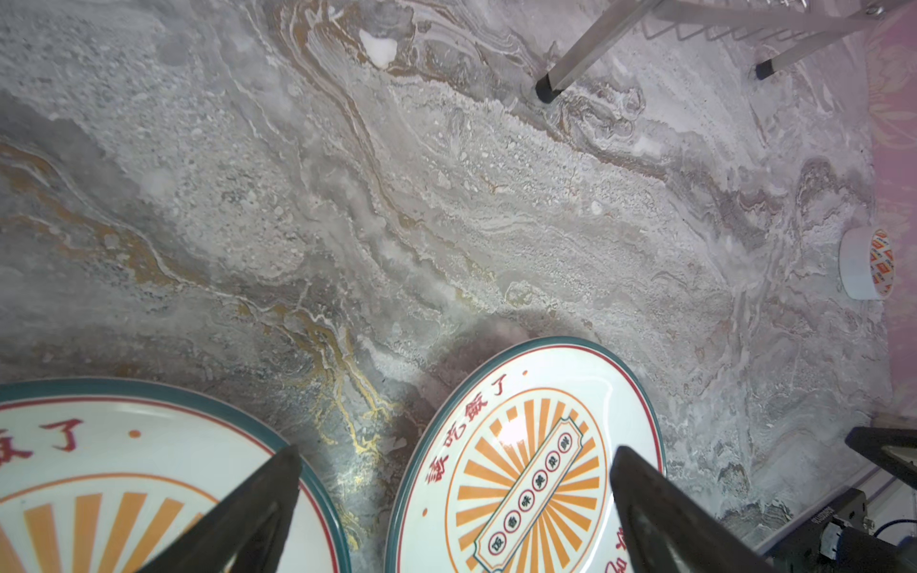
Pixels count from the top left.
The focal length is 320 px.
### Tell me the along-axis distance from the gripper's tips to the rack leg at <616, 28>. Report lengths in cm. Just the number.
14.4

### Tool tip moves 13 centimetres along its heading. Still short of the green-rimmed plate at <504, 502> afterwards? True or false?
false

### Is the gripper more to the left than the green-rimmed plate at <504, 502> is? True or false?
true

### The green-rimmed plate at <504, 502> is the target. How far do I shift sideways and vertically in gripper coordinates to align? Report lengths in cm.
3.2 to the right, 11.4 down

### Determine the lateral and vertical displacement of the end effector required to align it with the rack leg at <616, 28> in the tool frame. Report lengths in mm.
87 to the right, 123 up

